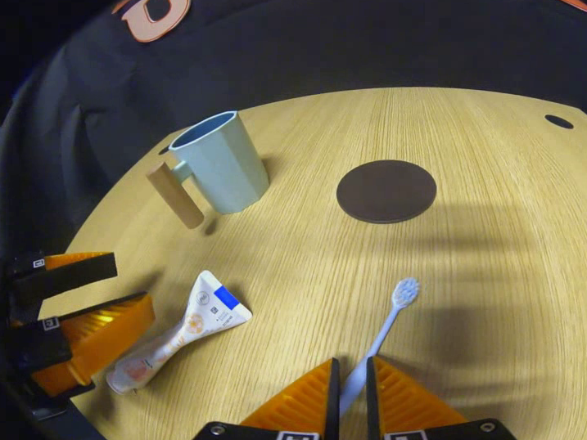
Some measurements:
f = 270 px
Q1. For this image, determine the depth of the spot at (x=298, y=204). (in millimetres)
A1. Roughly 243 mm from the viewpoint.

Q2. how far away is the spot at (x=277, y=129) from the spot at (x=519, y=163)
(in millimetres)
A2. approx 340 mm

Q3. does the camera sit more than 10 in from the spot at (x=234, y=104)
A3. yep

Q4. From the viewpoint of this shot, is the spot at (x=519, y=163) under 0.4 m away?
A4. yep

